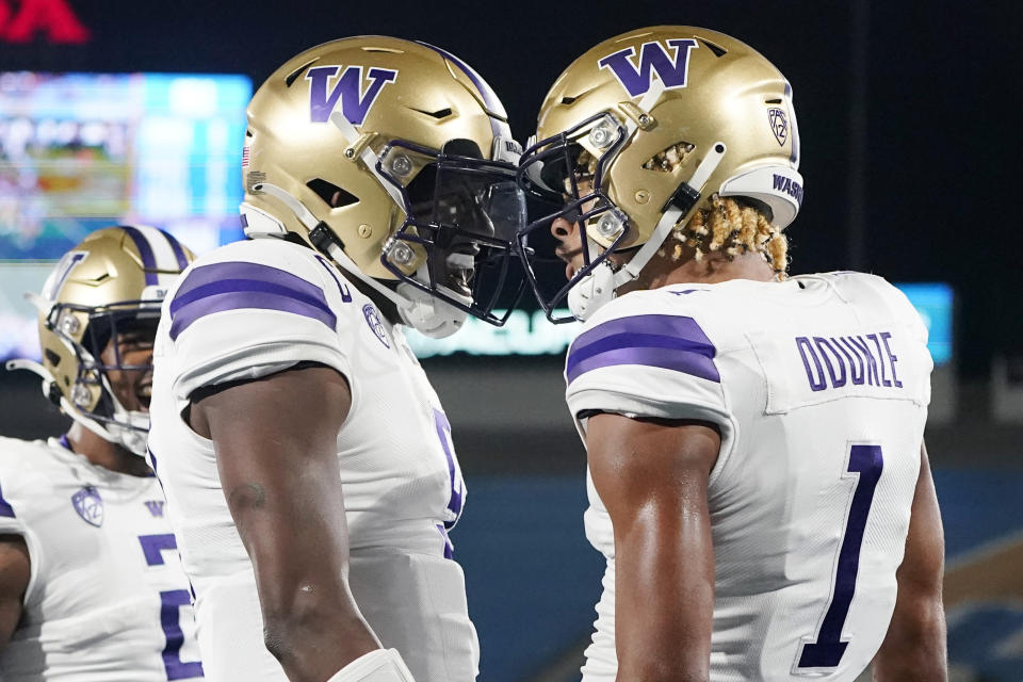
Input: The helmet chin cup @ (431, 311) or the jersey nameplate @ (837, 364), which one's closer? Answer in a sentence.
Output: Of the jersey nameplate @ (837, 364) and the helmet chin cup @ (431, 311), the camera is closer to the jersey nameplate.
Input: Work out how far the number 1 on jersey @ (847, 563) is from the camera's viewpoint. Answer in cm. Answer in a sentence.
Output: Relative to the camera, the number 1 on jersey @ (847, 563) sits at a depth of 200.2 centimetres.
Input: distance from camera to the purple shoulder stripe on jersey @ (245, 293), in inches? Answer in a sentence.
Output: Relative to the camera, the purple shoulder stripe on jersey @ (245, 293) sits at a depth of 78.0 inches.
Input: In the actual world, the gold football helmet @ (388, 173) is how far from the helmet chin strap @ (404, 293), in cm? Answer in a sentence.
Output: From the gold football helmet @ (388, 173) to the helmet chin strap @ (404, 293) it is 14.3 centimetres.
